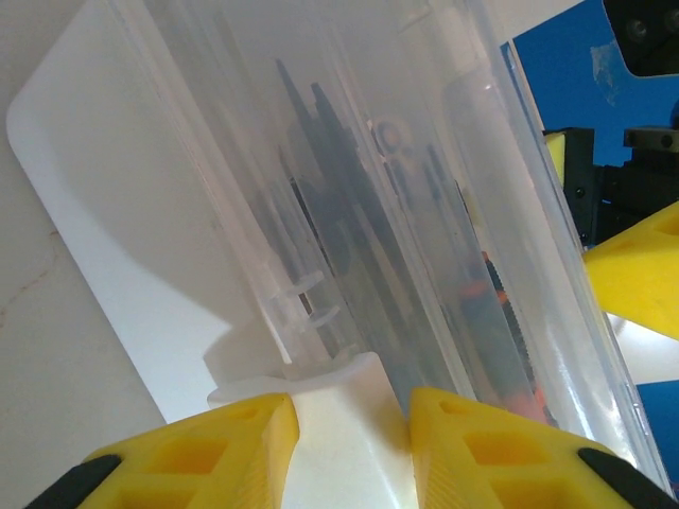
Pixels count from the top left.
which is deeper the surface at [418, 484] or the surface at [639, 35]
The surface at [639, 35]
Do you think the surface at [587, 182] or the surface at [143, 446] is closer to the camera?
The surface at [143, 446]
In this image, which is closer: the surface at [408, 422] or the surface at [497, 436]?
The surface at [497, 436]
